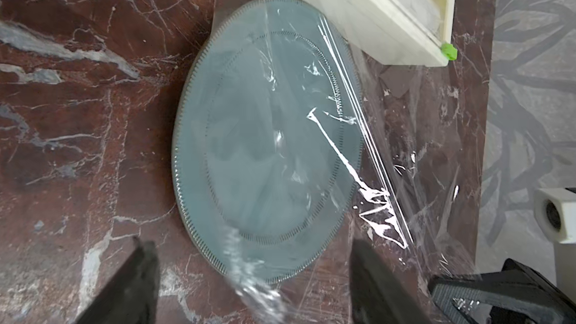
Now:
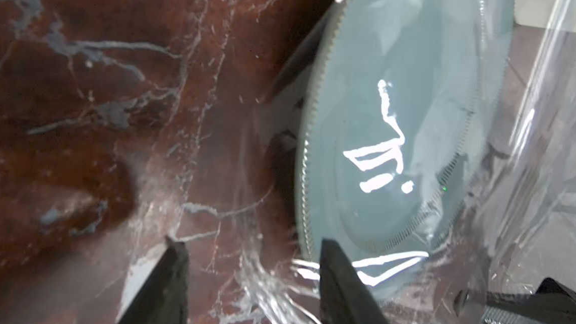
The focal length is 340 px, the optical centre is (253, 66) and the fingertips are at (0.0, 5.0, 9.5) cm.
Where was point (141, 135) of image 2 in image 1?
[83, 180]
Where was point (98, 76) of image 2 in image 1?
[57, 153]
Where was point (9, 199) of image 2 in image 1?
[19, 217]
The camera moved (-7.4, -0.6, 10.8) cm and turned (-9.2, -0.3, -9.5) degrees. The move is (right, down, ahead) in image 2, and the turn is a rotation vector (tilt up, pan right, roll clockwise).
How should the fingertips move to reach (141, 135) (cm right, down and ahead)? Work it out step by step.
Same point in image 1: (83, 180)
Lens distortion: small
Without the rotation = (83, 180) rotated by (9.2, 0.3, 9.5) degrees = (79, 94)
Disparity in x = 79 − 141 = -62 px
Pixels from centre = 79 − 253 = -174 px
Depth = (focal length × move right − pixels from centre × move ahead) ÷ disparity = (340 × (-7.4) − (-174) × 10.8) ÷ (-62) = (-2516 − (-1879.2)) ÷ (-62) = -636.8 ÷ (-62) = 10.3 cm
Right of the camera = (x − centre x) × depth ÷ focal length = (141 − 253) × 10.3 ÷ 340 = -3.4 cm
Down from the camera = (y − centre y) × depth ÷ focal length = (135 − 66) × 10.3 ÷ 340 = 2.1 cm
From the fingertips = (right, down, depth) − fingertips = (-3.4, 2.1, 10.3) − (0.0, 5.0, 9.5) = (-3.4, -2.9, 0.8) cm
If I closed now, would that point be between the fingertips? no
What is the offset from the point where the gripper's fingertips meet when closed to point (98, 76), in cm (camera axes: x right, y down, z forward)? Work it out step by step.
Same point in image 1: (57, 153)
Lens distortion: small
Without the rotation = (57, 153) rotated by (9.2, 0.3, 9.5) degrees = (56, 64)
Disparity in x = 56 − 98 = -42 px
Pixels from centre = 56 − 253 = -197 px
Depth = (focal length × move right − pixels from centre × move ahead) ÷ disparity = (340 × (-7.4) − (-197) × 10.8) ÷ (-42) = (-2516 − (-2127.6)) ÷ (-42) = -388.4 ÷ (-42) = 9.2 cm
Right of the camera = (x − centre x) × depth ÷ focal length = (98 − 253) × 9.2 ÷ 340 = -4.2 cm
Down from the camera = (y − centre y) × depth ÷ focal length = (76 − 66) × 9.2 ÷ 340 = 0.3 cm
From the fingertips = (right, down, depth) − fingertips = (-4.2, 0.3, 9.2) − (0.0, 5.0, 9.5) = (-4.2, -4.7, -0.3) cm
If I closed now, would that point be between the fingertips? no
